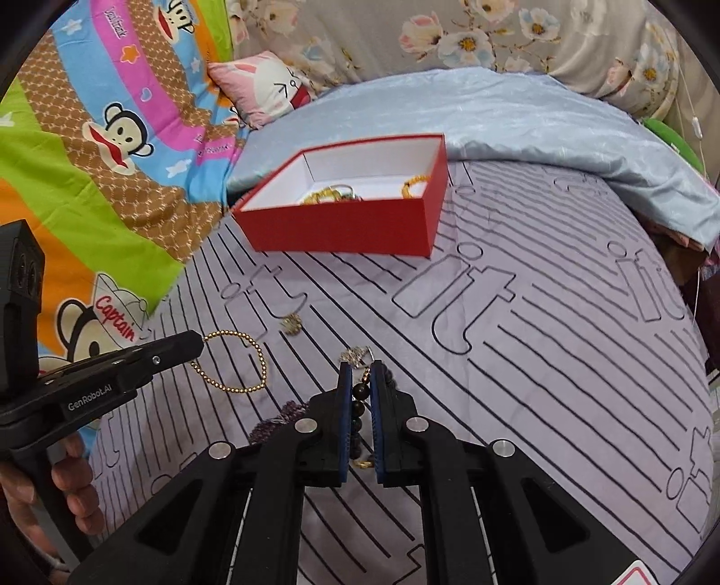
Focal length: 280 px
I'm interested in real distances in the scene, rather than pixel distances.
The straight-line distance between the spot at (326, 448) and the spot at (326, 332) is seventeen centimetres.
Along the camera's viewing axis, the spot at (416, 279) is twenty-five centimetres out.
From the camera's viewpoint, the closer of the spot at (249, 77) and the spot at (545, 191) is the spot at (545, 191).
